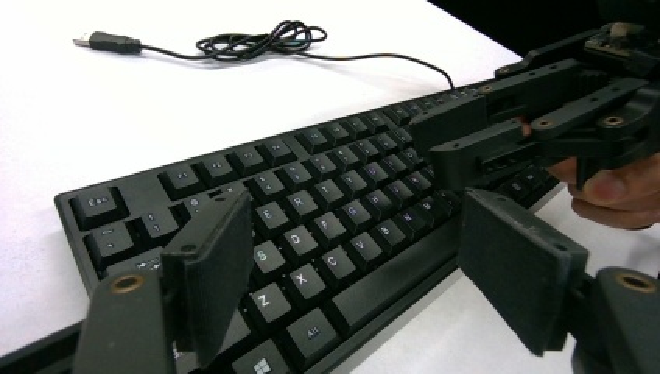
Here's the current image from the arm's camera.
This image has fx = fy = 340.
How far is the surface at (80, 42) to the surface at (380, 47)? 11.7 in.
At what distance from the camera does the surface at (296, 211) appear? 6.9 in.
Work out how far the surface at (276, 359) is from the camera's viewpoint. 5.1 in.
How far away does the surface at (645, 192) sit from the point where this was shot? 6.2 in.
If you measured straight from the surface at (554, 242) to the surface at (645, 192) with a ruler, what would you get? 5.3 in.
